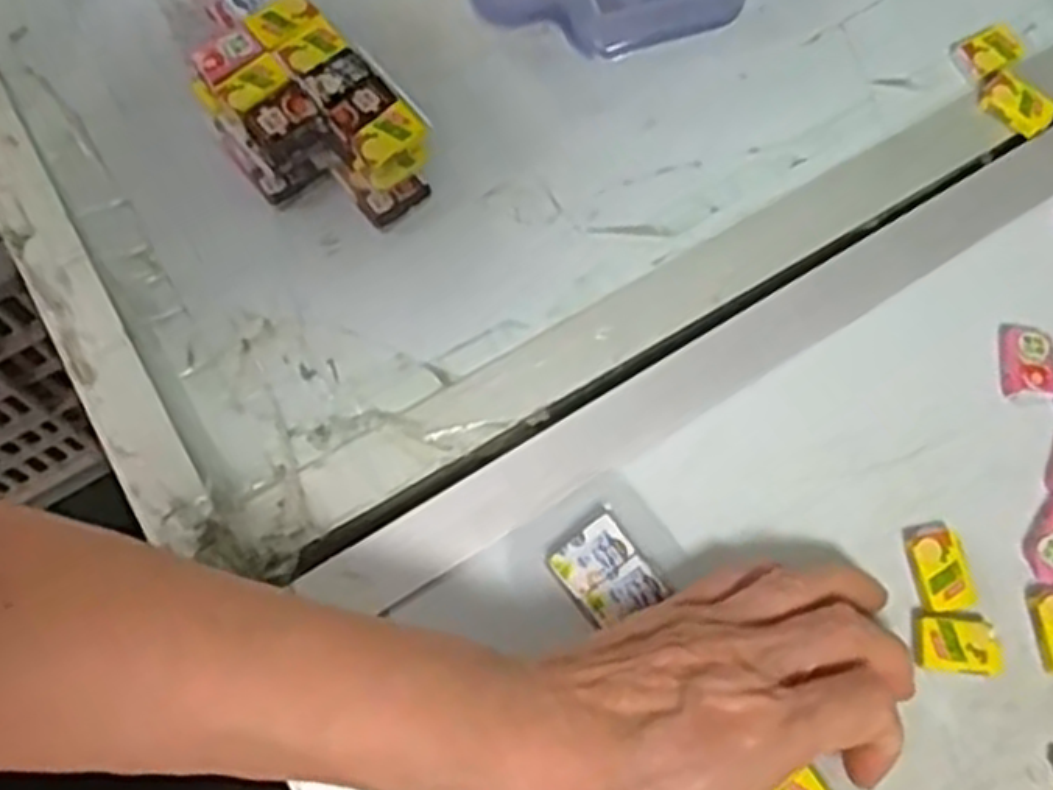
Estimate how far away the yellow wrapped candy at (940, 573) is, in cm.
36.3
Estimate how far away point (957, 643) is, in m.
0.349
